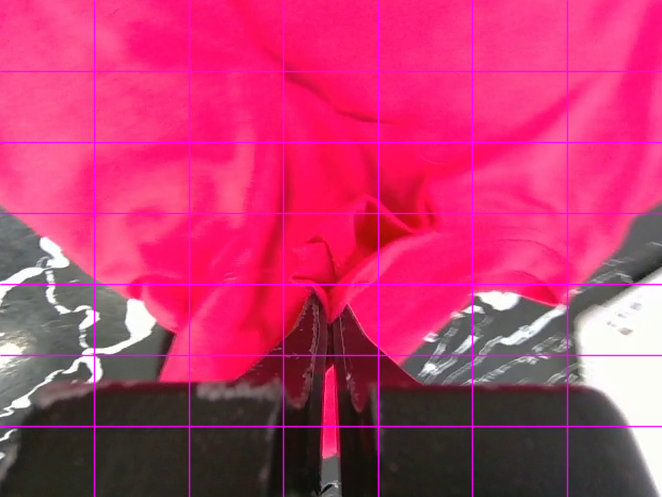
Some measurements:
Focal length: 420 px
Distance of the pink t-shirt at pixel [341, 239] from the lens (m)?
Approx. 0.168 meters.

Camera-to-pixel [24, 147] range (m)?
Approx. 0.136 meters.

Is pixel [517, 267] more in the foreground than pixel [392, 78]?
No.

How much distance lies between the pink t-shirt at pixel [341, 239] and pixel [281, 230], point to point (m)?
Approx. 0.027 meters.

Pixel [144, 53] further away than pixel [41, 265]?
No.

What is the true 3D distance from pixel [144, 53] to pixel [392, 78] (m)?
Approx. 0.090 meters.

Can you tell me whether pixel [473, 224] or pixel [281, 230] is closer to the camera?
Pixel [281, 230].

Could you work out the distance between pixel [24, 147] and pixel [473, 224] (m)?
Approx. 0.189 meters.

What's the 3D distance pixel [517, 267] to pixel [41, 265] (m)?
Approx. 0.230 meters.

